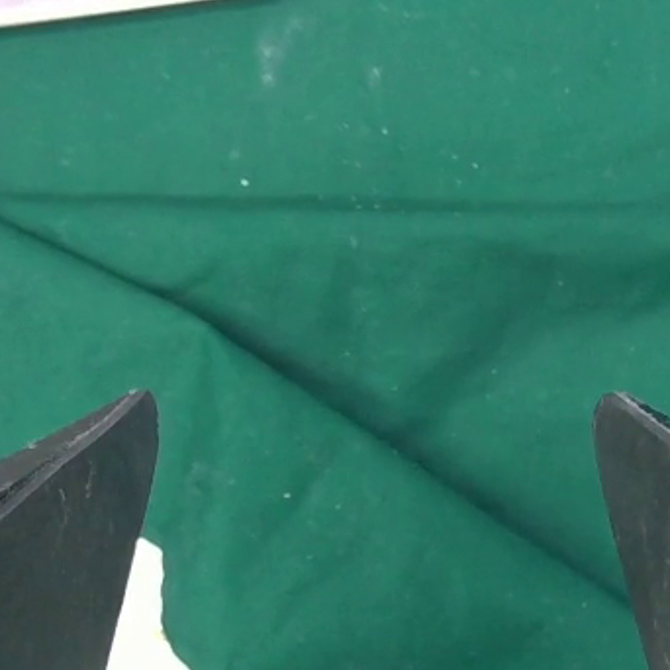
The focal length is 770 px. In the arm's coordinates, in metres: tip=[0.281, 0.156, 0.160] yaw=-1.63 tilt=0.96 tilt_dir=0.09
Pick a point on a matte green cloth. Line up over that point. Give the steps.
Matte green cloth: pixel (559, 143)
Spot straight below the gripper: (459, 396)
Offset right in the image ~ 0.038 m
Offset up in the image ~ 0.093 m
Image right, in the arm's axes = (cos(yaw), sin(yaw)) = (cos(-1.63), sin(-1.63)) = (-0.059, -0.998)
Image up, in the arm's axes = (-sin(yaw), cos(yaw)) = (0.998, -0.059)
Move = offset right * image right + offset up * image up = 0.038 * (-0.059, -0.998) + 0.093 * (0.998, -0.059) = (0.091, -0.043) m
Goal = tip + move = (0.281, 0.156) + (0.091, -0.043) = (0.372, 0.113) m
Length of the move = sqrt(0.091**2 + (-0.043)**2) = 0.101 m
Lined up to begin with (within 0.02 m)? 0.101 >= 0.02, so no
